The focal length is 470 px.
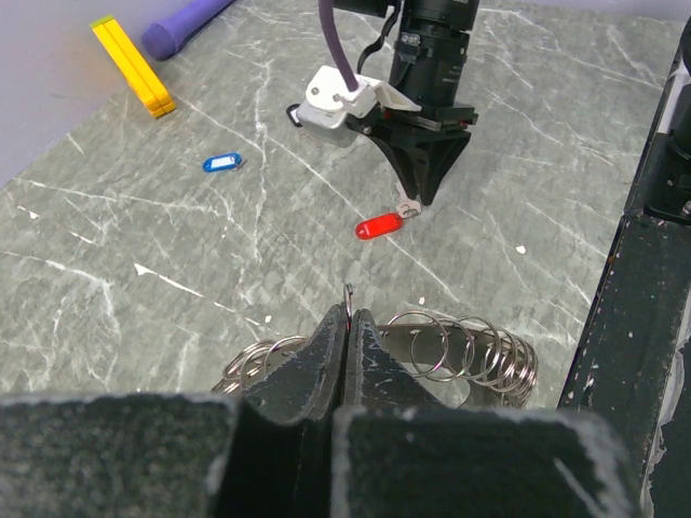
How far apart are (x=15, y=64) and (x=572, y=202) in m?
0.68

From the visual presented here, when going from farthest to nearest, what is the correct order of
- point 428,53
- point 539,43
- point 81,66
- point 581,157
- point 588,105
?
point 81,66 > point 539,43 > point 588,105 > point 581,157 > point 428,53

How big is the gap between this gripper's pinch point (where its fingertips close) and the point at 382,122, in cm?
24.1

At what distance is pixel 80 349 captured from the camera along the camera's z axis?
0.46 meters

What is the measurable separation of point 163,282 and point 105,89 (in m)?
0.39

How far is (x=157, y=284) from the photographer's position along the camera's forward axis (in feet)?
1.60

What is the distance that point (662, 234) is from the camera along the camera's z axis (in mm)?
406

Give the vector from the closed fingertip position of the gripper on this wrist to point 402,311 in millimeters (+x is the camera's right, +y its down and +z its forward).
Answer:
(49, 29, 267)

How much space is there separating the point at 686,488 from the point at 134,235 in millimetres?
552

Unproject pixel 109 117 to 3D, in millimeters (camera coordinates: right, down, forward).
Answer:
(-336, -203, 682)

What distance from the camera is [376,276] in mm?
443

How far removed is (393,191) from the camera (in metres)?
0.50

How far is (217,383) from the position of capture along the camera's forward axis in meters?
0.40

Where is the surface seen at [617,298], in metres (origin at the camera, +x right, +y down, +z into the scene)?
(0.232, 0.034, 0.382)

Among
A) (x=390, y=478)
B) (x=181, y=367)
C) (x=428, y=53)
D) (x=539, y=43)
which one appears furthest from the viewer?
(x=539, y=43)

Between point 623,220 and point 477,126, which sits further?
point 477,126

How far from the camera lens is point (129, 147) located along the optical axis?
0.63 meters

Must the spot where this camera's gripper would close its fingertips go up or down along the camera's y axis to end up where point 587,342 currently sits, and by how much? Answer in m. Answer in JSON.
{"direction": "down", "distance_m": 0.050}

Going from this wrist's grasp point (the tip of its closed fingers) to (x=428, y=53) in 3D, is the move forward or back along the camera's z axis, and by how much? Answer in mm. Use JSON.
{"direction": "forward", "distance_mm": 197}

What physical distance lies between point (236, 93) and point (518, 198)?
1.368 ft

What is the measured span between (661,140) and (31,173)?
2.510 ft

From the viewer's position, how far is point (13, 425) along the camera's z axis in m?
0.03

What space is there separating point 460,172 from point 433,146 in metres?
0.12

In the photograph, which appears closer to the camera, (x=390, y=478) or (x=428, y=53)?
(x=390, y=478)

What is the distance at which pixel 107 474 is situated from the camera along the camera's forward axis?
3.1 centimetres

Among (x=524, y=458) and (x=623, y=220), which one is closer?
(x=524, y=458)

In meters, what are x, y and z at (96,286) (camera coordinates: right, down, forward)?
(-0.261, 0.029, 0.503)
